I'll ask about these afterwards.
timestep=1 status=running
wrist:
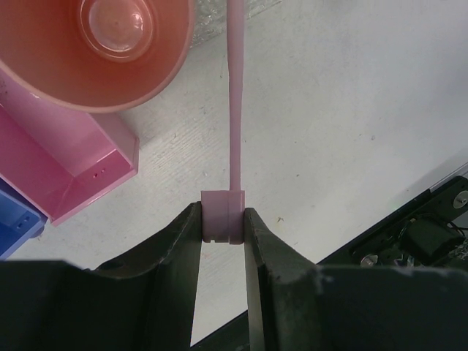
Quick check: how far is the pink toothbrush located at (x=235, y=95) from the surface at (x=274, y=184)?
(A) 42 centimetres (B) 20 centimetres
(B) 20 centimetres
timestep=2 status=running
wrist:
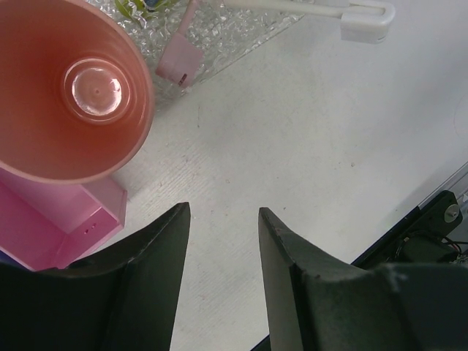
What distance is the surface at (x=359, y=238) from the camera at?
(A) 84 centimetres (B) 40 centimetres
(B) 40 centimetres
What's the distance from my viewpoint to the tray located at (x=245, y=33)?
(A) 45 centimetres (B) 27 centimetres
(B) 27 centimetres
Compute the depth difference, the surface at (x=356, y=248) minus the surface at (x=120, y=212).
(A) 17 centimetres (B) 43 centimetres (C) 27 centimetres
(A) 17 centimetres
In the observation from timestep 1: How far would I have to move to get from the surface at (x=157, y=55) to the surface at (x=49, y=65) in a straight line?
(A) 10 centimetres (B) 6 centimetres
(B) 6 centimetres
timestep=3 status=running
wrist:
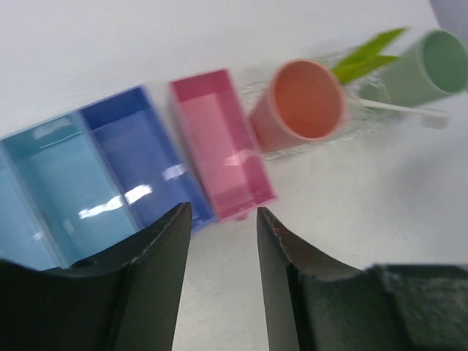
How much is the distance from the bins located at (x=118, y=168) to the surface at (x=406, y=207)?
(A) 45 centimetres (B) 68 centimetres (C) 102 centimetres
(A) 45 centimetres
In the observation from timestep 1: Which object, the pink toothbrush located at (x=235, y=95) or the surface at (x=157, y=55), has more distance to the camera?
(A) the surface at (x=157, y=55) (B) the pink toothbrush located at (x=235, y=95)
(A) the surface at (x=157, y=55)
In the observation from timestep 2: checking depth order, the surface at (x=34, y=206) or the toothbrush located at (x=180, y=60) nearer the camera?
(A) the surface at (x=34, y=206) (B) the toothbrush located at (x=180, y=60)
(B) the toothbrush located at (x=180, y=60)
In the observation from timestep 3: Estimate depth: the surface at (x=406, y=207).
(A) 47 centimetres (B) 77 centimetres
(A) 47 centimetres
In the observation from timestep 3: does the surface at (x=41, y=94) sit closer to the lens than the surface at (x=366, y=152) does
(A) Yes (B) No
(A) Yes
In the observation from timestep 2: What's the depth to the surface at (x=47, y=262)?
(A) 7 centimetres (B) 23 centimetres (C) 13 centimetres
(B) 23 centimetres
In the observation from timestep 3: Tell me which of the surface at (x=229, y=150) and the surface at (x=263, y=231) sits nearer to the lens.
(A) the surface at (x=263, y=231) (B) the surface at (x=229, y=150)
(A) the surface at (x=263, y=231)
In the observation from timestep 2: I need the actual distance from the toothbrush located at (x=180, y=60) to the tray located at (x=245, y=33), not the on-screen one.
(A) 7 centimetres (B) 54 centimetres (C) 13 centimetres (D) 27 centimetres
(C) 13 centimetres
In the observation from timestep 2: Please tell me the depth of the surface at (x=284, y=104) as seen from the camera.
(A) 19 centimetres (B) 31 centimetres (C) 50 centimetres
(B) 31 centimetres
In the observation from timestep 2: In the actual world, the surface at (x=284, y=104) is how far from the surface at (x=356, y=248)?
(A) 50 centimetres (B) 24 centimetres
(B) 24 centimetres
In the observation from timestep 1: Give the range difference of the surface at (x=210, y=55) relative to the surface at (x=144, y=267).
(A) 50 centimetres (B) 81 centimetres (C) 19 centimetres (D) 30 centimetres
(C) 19 centimetres
